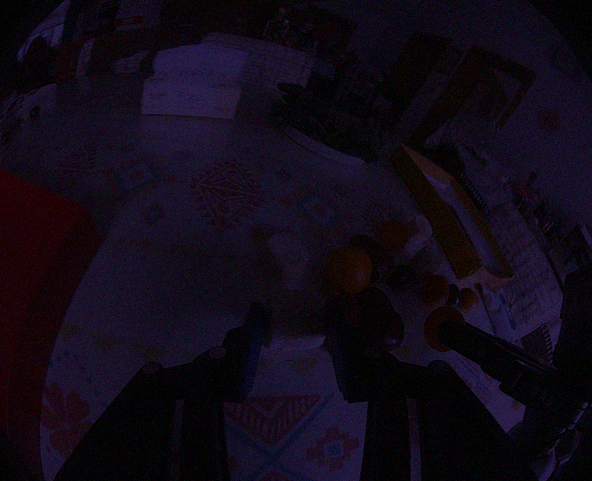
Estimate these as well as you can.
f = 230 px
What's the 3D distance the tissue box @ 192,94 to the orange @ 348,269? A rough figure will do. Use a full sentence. The orange @ 348,269 lies at a distance from the tissue box @ 192,94 of about 28 cm.
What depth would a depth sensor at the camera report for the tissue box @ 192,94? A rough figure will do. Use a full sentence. In camera coordinates, the tissue box @ 192,94 has a depth of 22 cm.
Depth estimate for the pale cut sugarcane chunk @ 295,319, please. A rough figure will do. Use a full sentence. The depth of the pale cut sugarcane chunk @ 295,319 is 12 cm.
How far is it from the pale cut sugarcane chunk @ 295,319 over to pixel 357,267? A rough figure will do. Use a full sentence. The Euclidean distance from the pale cut sugarcane chunk @ 295,319 to pixel 357,267 measures 6 cm.
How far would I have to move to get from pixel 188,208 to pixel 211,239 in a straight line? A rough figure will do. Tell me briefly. Straight-line distance, pixel 188,208 to pixel 211,239: 4 cm.
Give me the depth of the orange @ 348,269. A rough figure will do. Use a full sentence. Looking through the camera, the orange @ 348,269 is about 15 cm away.
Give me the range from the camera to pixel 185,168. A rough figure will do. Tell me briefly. Along the camera's viewing axis, pixel 185,168 is 19 cm out.
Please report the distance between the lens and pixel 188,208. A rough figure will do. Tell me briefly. The scene depth at pixel 188,208 is 17 cm.
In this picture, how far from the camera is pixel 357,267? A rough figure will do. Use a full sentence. From where the picture was taken, pixel 357,267 is about 15 cm away.
